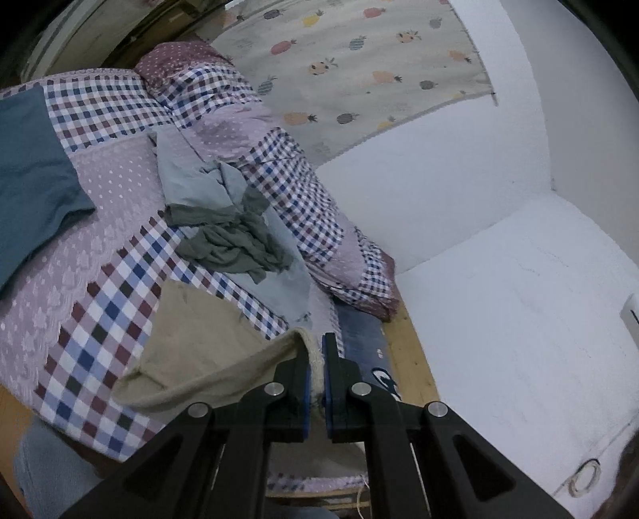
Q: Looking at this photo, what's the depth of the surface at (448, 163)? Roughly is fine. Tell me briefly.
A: Seen from the camera, the surface at (448, 163) lies at a depth of 1.36 meters.
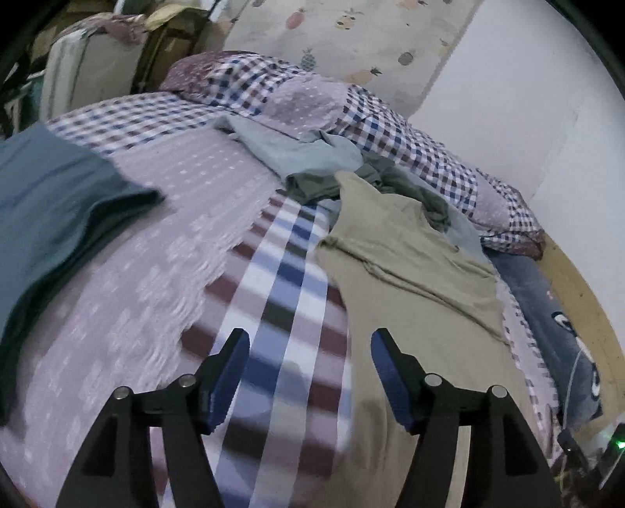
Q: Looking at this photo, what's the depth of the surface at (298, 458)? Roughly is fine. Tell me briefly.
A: Seen from the camera, the surface at (298, 458) lies at a depth of 0.12 meters.
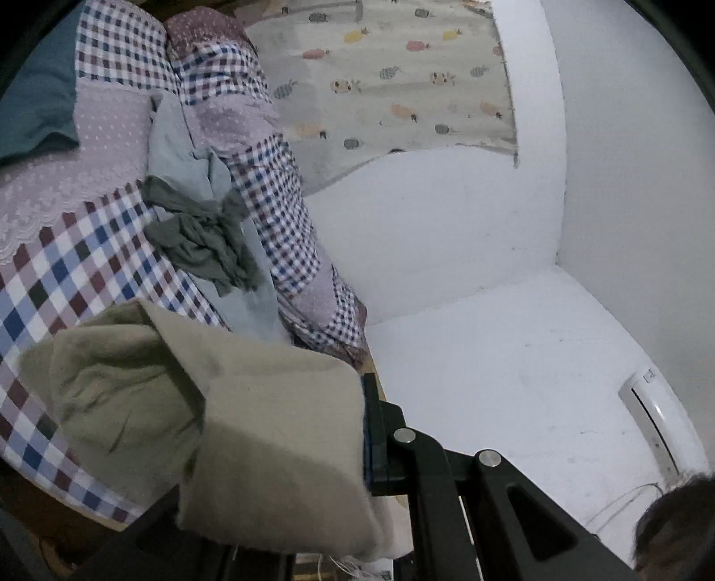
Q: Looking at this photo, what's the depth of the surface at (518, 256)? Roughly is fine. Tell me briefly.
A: Seen from the camera, the surface at (518, 256) lies at a depth of 1.95 meters.
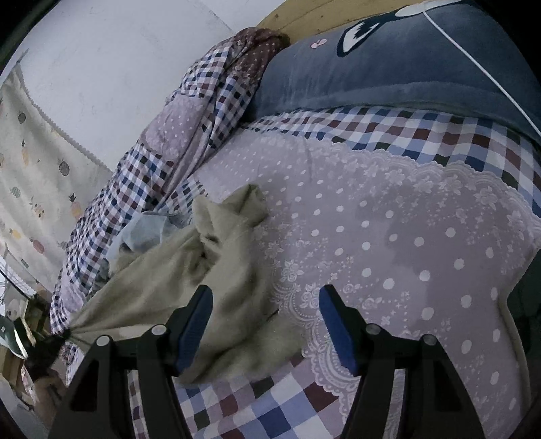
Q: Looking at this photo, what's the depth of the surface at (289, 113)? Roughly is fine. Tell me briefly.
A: Seen from the camera, the surface at (289, 113) lies at a depth of 0.52 meters.
